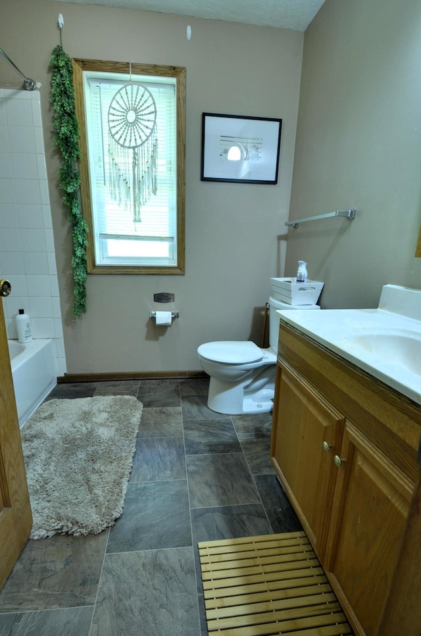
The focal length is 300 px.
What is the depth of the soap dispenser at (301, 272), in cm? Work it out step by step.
Endpoints: (301, 260), (301, 282)
True span ~ 13.6 cm
Span in pixels = 282 - 260 = 22 px
Depth = focal length * true span / span in pixels = 300 * 13.6 / 22 = 185.5 cm
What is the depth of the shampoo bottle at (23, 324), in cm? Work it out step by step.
Endpoints: (21, 309), (25, 343)
True span ~ 25.7 cm
Span in pixels = sqrt((25 - 21)**2 + (343 - 309)**2) = 34 px
Depth = focal length * true span / span in pixels = 300 * 25.7 / 34 = 226.8 cm
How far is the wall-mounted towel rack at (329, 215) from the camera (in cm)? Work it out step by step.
Endpoints: (284, 224), (356, 213)
True span ~ 37.0 cm
Span in pixels = sqrt((356 - 284)**2 + (224 - 213)**2) = 73 px
Depth = focal length * true span / span in pixels = 300 * 37.0 / 73 = 152.1 cm
